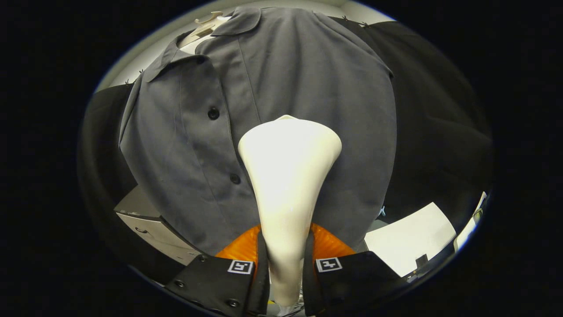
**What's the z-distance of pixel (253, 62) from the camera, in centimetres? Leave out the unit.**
13

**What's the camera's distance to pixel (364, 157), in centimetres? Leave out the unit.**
15

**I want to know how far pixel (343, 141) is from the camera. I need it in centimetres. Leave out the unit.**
15

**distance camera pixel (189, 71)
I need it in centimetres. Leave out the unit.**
12

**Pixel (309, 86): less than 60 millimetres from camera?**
Nope.

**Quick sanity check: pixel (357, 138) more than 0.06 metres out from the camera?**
Yep.

